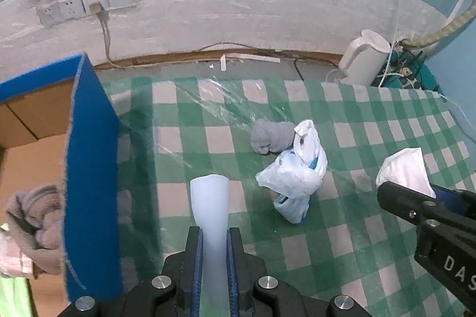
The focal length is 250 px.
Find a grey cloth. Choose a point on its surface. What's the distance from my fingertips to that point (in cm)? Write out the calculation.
Where the fingertips would meet: at (210, 234), depth ≈ 13.1 cm
Grey cloth: at (270, 136), depth ≈ 25.8 cm
Forward = object depth - fingertip depth = 25.8 - 13.1 = 12.7 cm
Right of the fingertips ≈ 6.3 cm
Down from the fingertips ≈ -7.0 cm
Distance = √(forward² + right² + down²) = √(12.7² + 6.3² + (-7.0)²) = 15.8 cm
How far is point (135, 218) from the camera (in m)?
0.235
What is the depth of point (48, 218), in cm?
14.5
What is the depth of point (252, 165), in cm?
27.9
